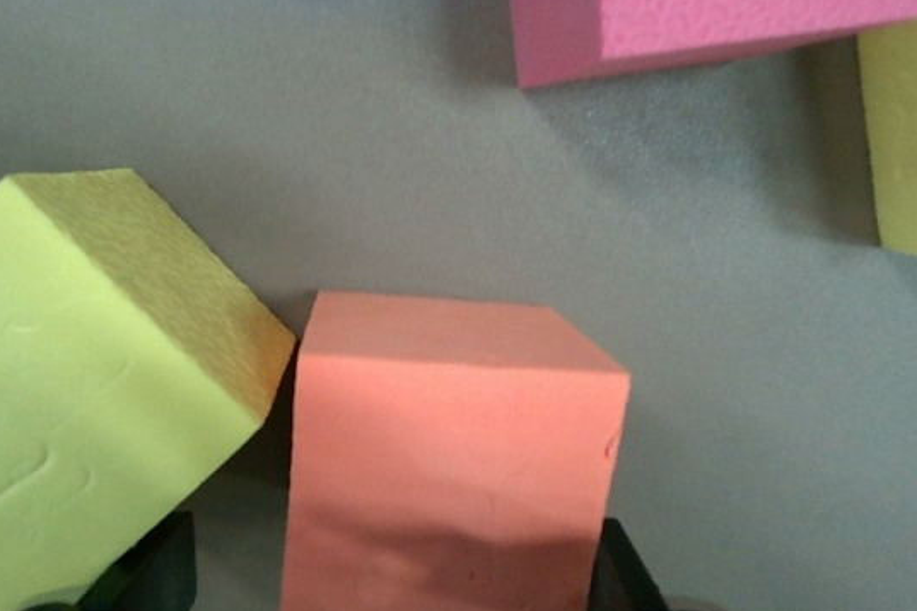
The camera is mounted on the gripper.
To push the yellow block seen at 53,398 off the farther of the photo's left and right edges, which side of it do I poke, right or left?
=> left
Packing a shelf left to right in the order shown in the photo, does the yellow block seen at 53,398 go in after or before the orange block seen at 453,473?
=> before
